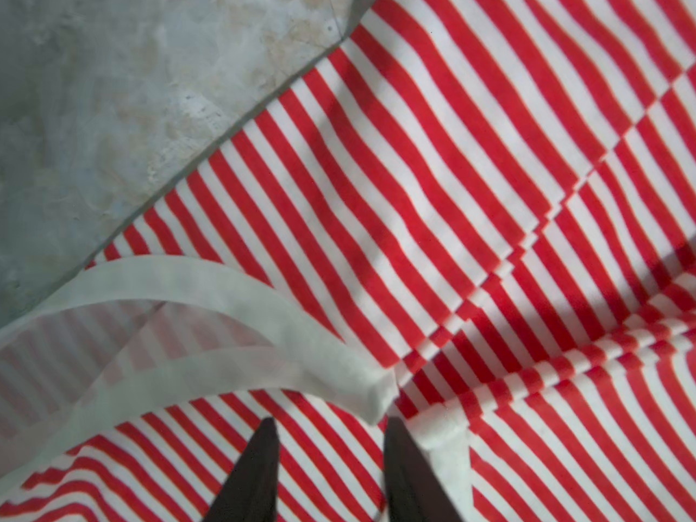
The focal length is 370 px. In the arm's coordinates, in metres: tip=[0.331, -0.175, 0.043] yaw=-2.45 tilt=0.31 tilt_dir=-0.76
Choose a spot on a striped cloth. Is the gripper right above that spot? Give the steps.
Striped cloth: at (546, 192)
Going straight down, the gripper lands at: (330, 398)
Error right in the picture ≈ 0.064 m
Error up in the picture ≈ 0.056 m
Picture right, in the arm's axes = (cos(yaw), sin(yaw)) = (cos(-2.45), sin(-2.45)) = (-0.770, -0.638)
Picture up, in the arm's axes = (-sin(yaw), cos(yaw)) = (0.638, -0.770)
Move = error right × picture right + error up × picture up = 0.064 × (-0.770, -0.638) + 0.056 × (0.638, -0.770) = (-0.014, -0.084) m
New position = tip + move = (0.331, -0.175) + (-0.014, -0.084) = (0.317, -0.259) m
Distance to move = √((-0.014)² + (-0.084)²) = 0.085 m
Lined up (within 0.02 m)? 0.085 ≥ 0.02, so no
